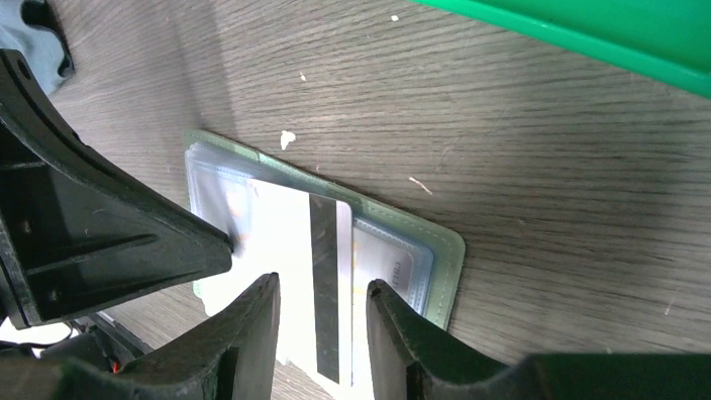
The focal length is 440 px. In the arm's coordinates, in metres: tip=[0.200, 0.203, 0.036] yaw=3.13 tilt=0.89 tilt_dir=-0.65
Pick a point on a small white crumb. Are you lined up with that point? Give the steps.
Small white crumb: pixel (289, 136)
Where the gripper would land if lowered straight down: (358, 268)
Offset right in the picture ~ -0.043 m
Offset up in the picture ~ 0.042 m
Picture right, in the arm's axes = (cos(yaw), sin(yaw)) = (cos(3.13), sin(3.13)) = (-1.000, 0.012)
Picture up, in the arm's axes = (-sin(yaw), cos(yaw)) = (-0.012, -1.000)
Move = offset right * picture right + offset up * picture up = -0.043 * (-1.000, 0.012) + 0.042 * (-0.012, -1.000) = (0.042, -0.043) m
Target = tip + move = (0.200, 0.203) + (0.042, -0.043) = (0.242, 0.160) m
Distance to move = sqrt(0.042**2 + (-0.043)**2) = 0.060 m
Lined up (within 0.02 m)? 0.060 >= 0.02, so no
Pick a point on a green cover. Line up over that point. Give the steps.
Green cover: pixel (679, 33)
Where the gripper would land if lowered straight down: (358, 268)
Offset right in the picture ~ 0.083 m
Offset up in the picture ~ 0.076 m
Picture right, in the arm's axes = (cos(yaw), sin(yaw)) = (cos(3.13), sin(3.13)) = (-1.000, 0.012)
Picture up, in the arm's axes = (-sin(yaw), cos(yaw)) = (-0.012, -1.000)
Move = offset right * picture right + offset up * picture up = 0.083 * (-1.000, 0.012) + 0.076 * (-0.012, -1.000) = (-0.084, -0.075) m
Target = tip + move = (0.200, 0.203) + (-0.084, -0.075) = (0.116, 0.128) m
Distance to move = sqrt((-0.084)**2 + (-0.075)**2) = 0.113 m
Lined up already (within 0.02 m)? 0.113 >= 0.02, so no
